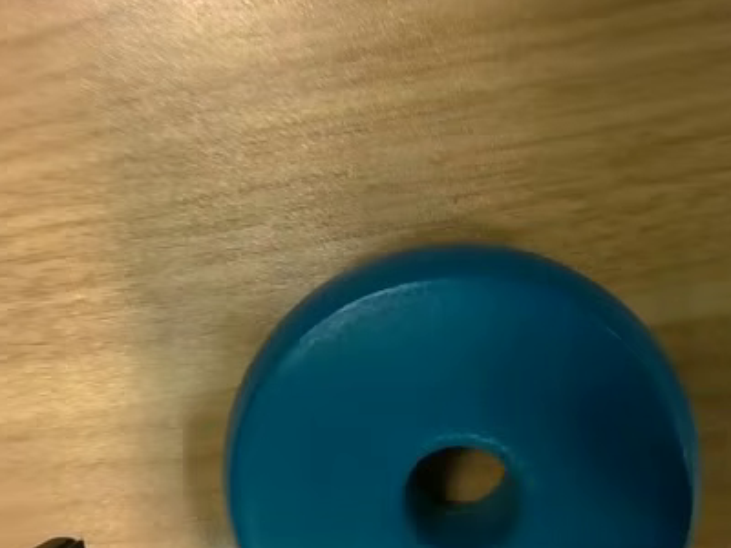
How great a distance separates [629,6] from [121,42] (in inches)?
2.81

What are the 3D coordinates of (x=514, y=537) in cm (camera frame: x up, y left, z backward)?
(-3.5, -2.0, -9.1)

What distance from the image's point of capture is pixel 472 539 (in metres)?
0.095

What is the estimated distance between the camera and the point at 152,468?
0.116m

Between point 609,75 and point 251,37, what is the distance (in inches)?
1.99

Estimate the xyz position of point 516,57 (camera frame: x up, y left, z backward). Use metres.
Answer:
(0.030, -0.021, -0.101)

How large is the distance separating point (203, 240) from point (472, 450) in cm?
5.2

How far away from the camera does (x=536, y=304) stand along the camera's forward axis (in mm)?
87

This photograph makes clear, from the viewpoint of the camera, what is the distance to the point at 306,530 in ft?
0.306

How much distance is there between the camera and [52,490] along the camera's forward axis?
118 millimetres

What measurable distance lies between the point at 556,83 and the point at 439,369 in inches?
1.75

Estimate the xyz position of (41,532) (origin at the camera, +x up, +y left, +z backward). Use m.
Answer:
(-0.043, 0.054, -0.119)

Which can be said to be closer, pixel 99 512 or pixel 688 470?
pixel 688 470

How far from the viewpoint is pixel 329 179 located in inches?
4.18

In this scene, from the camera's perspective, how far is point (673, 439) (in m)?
0.086

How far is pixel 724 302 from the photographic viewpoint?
0.335 ft

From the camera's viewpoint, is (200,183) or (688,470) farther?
(200,183)

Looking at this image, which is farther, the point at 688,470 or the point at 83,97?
the point at 83,97

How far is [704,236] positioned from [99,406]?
0.096 meters

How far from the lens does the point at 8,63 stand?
109mm

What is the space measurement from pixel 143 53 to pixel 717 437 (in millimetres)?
103
